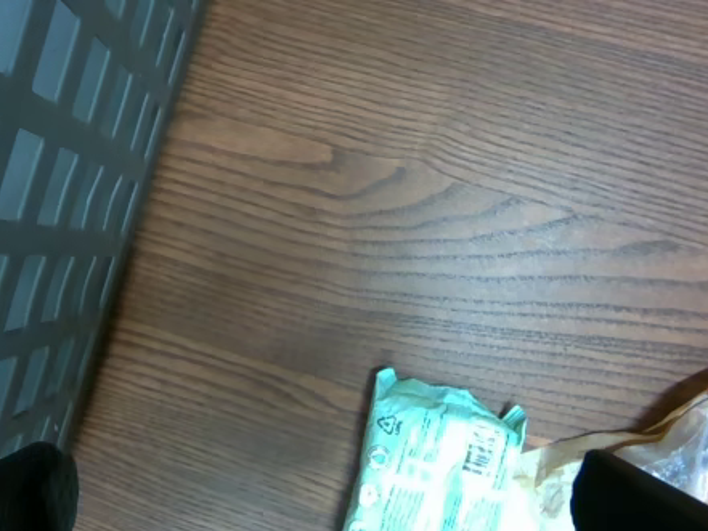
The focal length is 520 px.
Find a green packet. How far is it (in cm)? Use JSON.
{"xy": [440, 449], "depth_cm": 25.8}
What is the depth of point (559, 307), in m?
0.275
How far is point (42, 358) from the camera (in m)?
0.213
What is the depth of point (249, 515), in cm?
29.1
